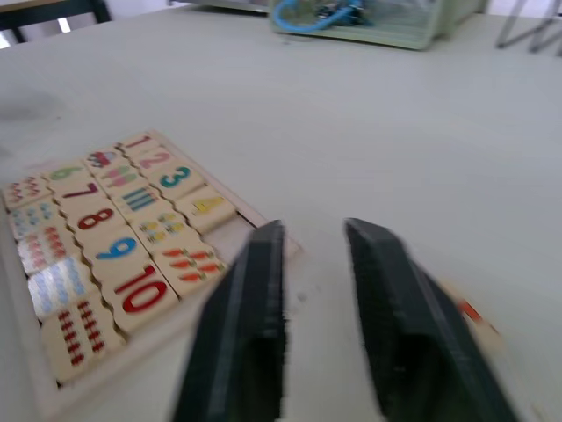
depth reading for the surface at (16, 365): 146 millimeters.
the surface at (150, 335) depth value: 150 millimeters.
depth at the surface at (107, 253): 187 millimeters.
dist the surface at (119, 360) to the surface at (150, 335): 15 millimeters.
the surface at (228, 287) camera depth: 71 millimeters.
